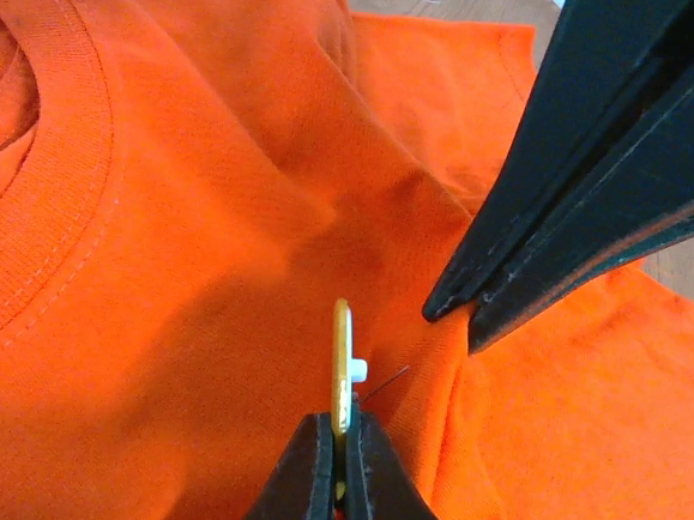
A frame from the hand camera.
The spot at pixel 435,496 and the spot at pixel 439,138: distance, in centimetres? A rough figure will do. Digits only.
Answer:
13
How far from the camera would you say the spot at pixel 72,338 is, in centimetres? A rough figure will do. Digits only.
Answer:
10
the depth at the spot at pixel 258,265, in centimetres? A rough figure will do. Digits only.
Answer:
13
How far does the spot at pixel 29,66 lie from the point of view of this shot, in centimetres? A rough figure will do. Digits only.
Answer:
13
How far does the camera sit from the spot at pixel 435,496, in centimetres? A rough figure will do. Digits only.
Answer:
11
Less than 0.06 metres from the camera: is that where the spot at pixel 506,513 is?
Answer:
No
